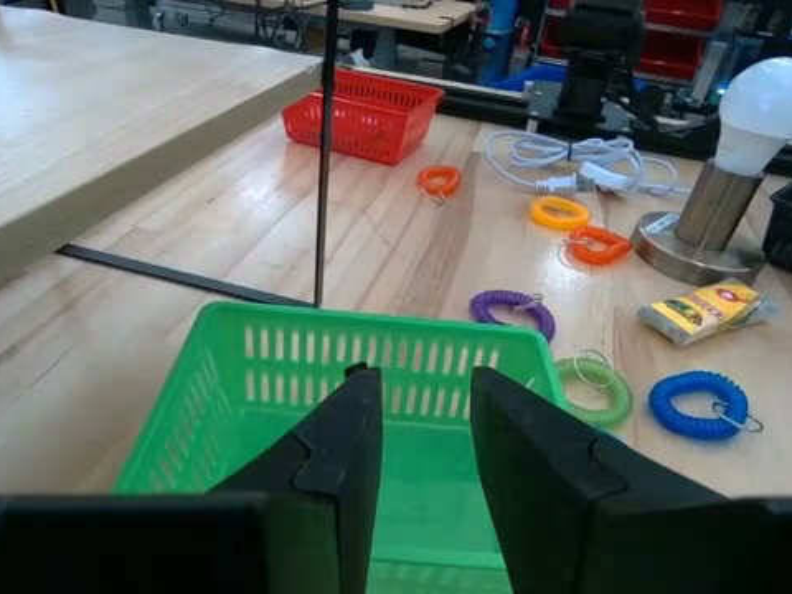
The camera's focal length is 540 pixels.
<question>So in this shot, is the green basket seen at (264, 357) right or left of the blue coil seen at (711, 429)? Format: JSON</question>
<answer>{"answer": "left"}</answer>
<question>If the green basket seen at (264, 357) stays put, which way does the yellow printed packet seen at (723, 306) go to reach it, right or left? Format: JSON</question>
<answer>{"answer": "left"}</answer>
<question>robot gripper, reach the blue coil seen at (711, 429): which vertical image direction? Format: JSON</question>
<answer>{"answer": "down"}</answer>
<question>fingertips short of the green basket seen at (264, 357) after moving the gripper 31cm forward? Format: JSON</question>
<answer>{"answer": false}</answer>
